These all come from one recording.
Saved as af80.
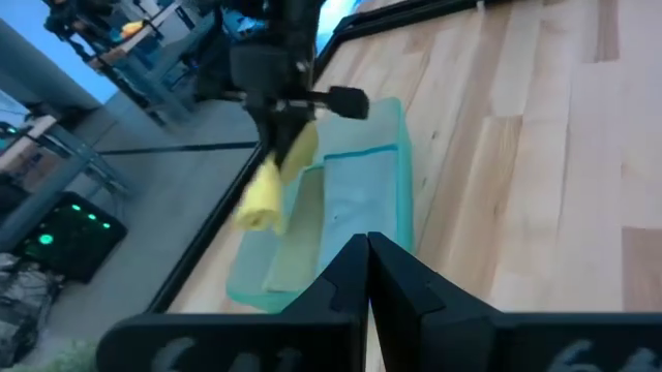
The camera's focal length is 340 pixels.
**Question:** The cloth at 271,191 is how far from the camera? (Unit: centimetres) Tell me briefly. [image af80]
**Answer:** Approximately 34.9 cm.

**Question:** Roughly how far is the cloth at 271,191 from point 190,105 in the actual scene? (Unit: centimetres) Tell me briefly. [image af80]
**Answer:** roughly 350.2 cm

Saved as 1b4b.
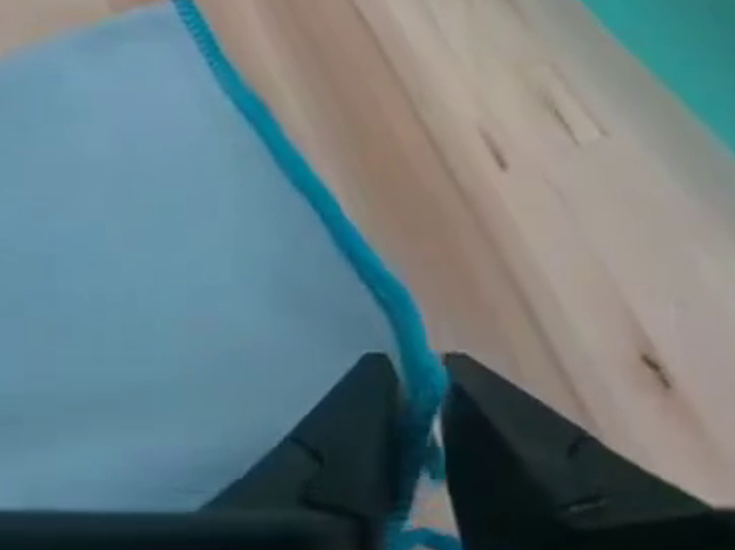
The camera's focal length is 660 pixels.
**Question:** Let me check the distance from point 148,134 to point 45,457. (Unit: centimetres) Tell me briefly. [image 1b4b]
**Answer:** About 9.3 cm, straight-line.

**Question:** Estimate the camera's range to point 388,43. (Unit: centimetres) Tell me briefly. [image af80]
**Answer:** Close to 65.6 cm.

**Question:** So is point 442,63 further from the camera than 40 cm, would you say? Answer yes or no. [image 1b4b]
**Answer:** No

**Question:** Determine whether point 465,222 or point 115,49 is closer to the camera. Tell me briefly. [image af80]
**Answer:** Closer: point 465,222

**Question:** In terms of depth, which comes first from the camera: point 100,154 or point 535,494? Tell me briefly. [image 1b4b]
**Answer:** Point 535,494, it seems.

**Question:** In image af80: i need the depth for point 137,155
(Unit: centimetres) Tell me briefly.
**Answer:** About 348.7 cm from the camera.

